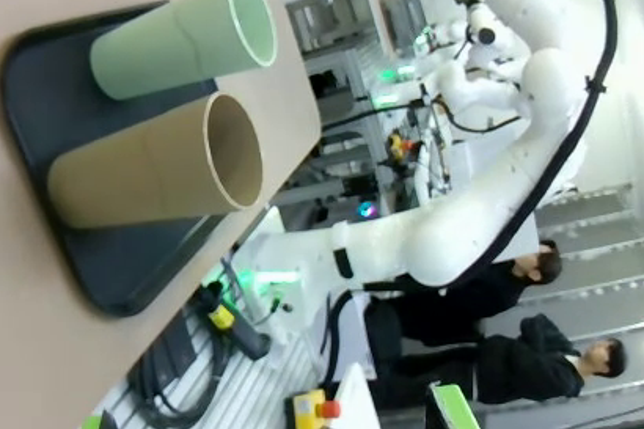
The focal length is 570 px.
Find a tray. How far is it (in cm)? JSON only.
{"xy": [49, 88], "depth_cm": 43.4}
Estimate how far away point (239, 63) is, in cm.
44.5
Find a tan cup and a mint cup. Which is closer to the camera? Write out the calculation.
Tan cup: at (154, 167), depth ≈ 37.0 cm
Mint cup: at (182, 49), depth ≈ 44.3 cm
Compare the depths: 37.0 < 44.3
Closer to the camera: tan cup
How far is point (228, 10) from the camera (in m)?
0.41
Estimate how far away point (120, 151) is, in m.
0.39
